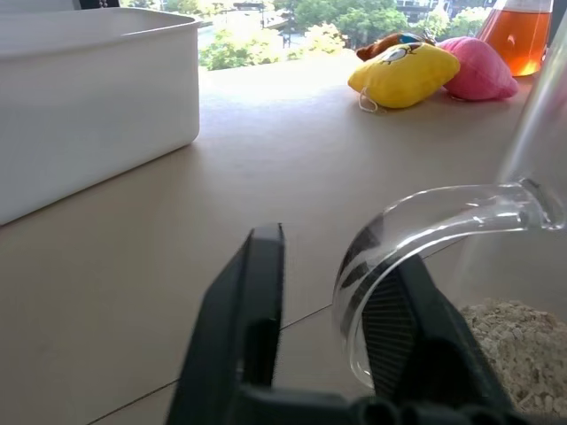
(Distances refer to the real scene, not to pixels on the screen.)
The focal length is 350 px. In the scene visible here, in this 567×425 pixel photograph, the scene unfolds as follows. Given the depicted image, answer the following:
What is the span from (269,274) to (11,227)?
8.06 inches

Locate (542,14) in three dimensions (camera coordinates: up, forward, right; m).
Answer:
(0.240, 0.415, 0.310)

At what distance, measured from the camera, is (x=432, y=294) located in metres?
0.07

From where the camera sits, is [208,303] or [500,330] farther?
[500,330]

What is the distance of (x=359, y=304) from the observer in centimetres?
7.7

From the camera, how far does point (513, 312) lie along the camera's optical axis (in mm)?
129

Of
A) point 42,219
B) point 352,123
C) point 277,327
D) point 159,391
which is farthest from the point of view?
point 352,123

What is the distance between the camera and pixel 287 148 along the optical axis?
11.23 inches

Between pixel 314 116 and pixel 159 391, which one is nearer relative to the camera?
pixel 159 391

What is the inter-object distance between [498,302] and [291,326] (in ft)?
0.27

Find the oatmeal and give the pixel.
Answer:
(519, 345)

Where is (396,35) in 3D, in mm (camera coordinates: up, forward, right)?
(216, 419, 136)

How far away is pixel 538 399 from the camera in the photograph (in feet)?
0.34

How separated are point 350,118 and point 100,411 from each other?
1.004 ft

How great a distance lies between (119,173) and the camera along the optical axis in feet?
0.83

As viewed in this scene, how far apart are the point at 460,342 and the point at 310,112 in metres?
0.32

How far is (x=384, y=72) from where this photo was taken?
35.0 cm

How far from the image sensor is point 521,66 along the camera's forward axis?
0.44m
